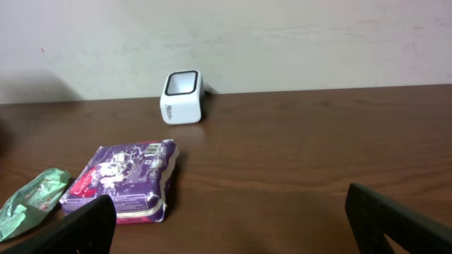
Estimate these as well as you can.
After exchanging the two side halves of this picture, would the right half contain the purple pack?
=> Yes
If a lamp at the camera lit two equally pale objects, which would get less light, the purple pack or the white barcode scanner?
=> The white barcode scanner
If the camera moved only as far as the purple pack is away, would it still fall short of the white barcode scanner?
=> Yes
A crop window starts centred on the image; to move it farther from the purple pack, should it slide left or right?
=> Right
If you scatter-plot the objects' pixel coordinates on matplotlib's default y-up axes without inverting them, which of the purple pack or the white barcode scanner is plotted higher?
=> The purple pack
Working up from the photo's lower edge, would the white barcode scanner be met sooner than the purple pack?
=> No
